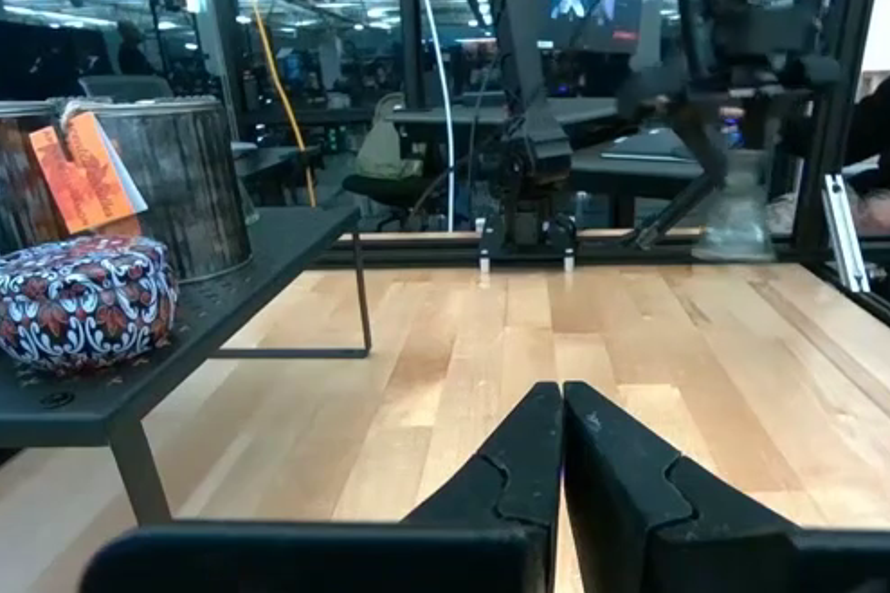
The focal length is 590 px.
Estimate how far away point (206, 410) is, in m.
0.460
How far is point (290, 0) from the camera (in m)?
2.501
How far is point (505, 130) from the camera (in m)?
0.693
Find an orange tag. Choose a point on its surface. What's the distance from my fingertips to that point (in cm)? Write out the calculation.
Where the fingertips would meet: pixel (556, 406), depth: about 11.0 cm
Orange tag: pixel (87, 182), depth: about 26.7 cm
Forward = object depth - fingertip depth = 26.7 - 11.0 = 15.7 cm
Right of the fingertips: about -20.2 cm
Down from the fingertips: about -7.5 cm
Straight-line distance = sqrt(forward^2 + right^2 + down^2) = sqrt(15.7^2 + (-20.2)^2 + (-7.5)^2) = 26.7 cm
